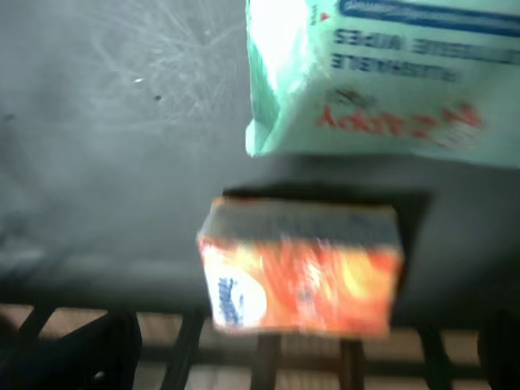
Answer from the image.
Q1. how far r the fingers from the orange tissue pack seen at <301, 259>
A1. It measures 36 millimetres.

Q2. How far away is the green packet seen at <499, 82> from the hand's fingertips?
A2. I estimate 82 millimetres.

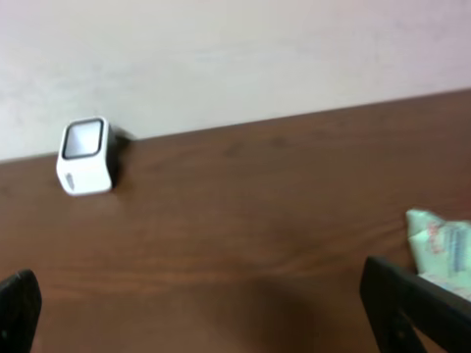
Q3. how far r the fingers from the green packet seen at <453, 245>
A3. It measures 371 millimetres.

